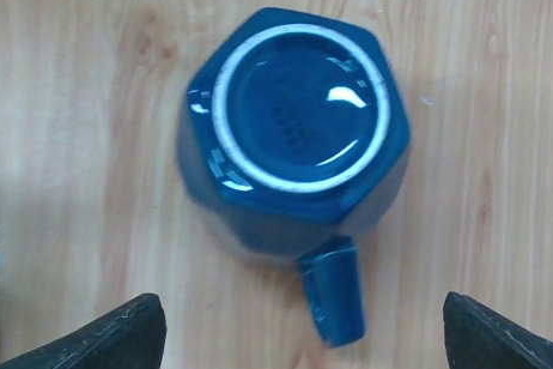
For the fingers to line up with the mug seen at (295, 121), the hand should shift 0.1 in to the right.
The mug seen at (295, 121) lies ahead of the gripper tips, along the gripper axis, by 1.3 in.
